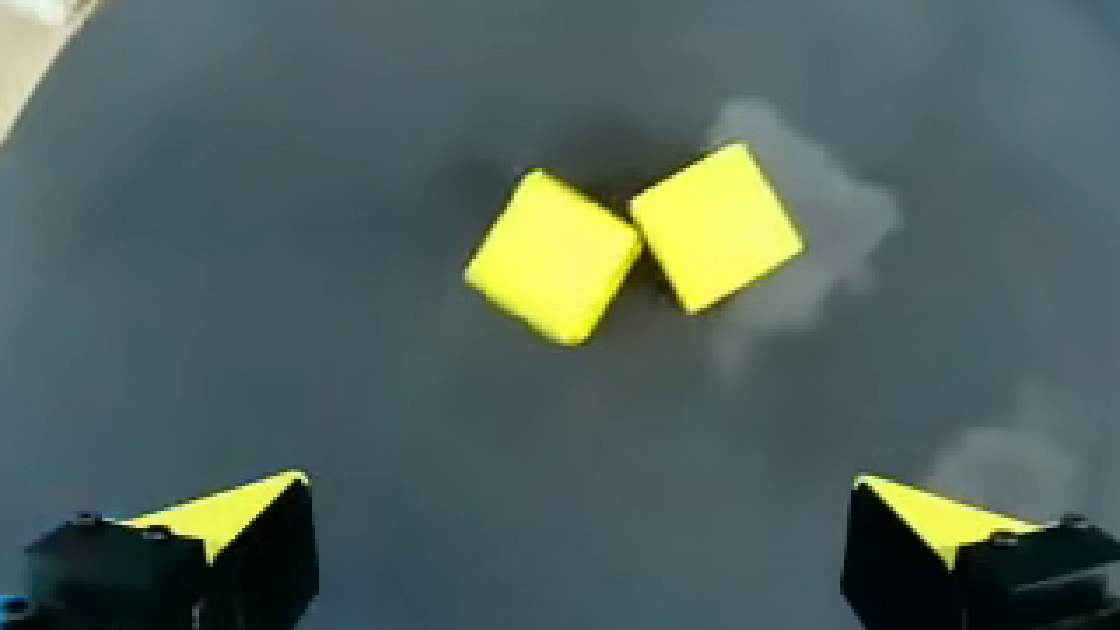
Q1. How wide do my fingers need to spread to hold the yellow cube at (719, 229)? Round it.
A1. 3 cm

